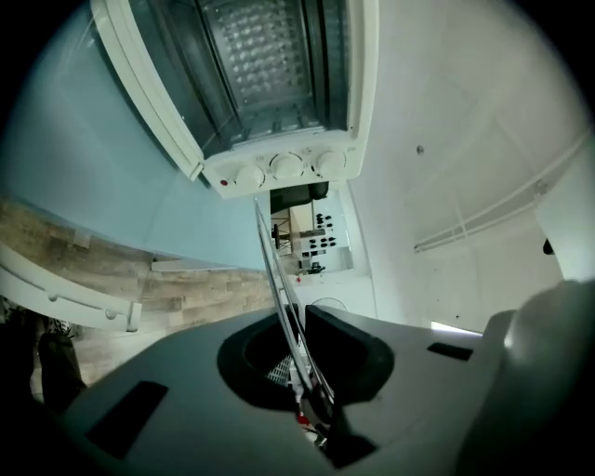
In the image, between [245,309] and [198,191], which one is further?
[245,309]

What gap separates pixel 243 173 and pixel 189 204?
0.10 metres

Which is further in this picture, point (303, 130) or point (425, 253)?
point (425, 253)

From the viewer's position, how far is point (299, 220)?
2185mm

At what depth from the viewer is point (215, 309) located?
1.08m

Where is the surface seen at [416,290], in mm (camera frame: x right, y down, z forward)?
(2682, 1236, 2568)

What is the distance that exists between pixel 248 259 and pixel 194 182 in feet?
0.80

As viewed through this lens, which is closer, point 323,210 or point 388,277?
point 388,277

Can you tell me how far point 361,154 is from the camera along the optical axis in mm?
181

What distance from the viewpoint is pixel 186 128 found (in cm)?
12.7

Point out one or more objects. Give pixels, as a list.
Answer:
- rack wire [273,271]

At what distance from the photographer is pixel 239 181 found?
19.5cm

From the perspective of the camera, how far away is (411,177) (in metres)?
2.67

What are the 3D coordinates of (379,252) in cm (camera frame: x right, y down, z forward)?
(180.7, 35.0, 289.5)

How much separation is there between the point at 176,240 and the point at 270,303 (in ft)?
8.78

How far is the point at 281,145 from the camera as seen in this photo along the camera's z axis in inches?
6.55

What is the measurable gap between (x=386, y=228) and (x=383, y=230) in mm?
86

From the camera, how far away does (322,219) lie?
5.14 meters
